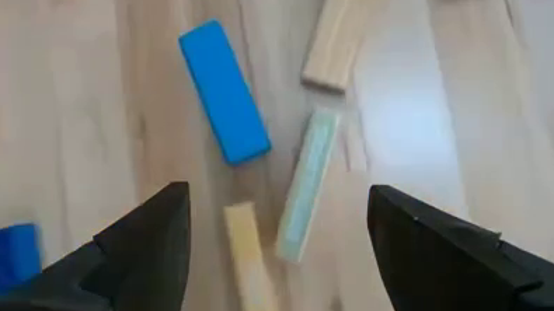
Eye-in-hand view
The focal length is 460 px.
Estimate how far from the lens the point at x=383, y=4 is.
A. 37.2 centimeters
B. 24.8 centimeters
B.

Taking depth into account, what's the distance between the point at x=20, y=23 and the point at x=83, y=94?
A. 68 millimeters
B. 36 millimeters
A.

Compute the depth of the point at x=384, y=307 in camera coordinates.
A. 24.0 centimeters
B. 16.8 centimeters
A.

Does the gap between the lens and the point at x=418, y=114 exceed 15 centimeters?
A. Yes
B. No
A.

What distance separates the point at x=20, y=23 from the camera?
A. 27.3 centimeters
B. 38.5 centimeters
A.

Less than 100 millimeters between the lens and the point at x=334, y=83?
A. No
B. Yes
A.

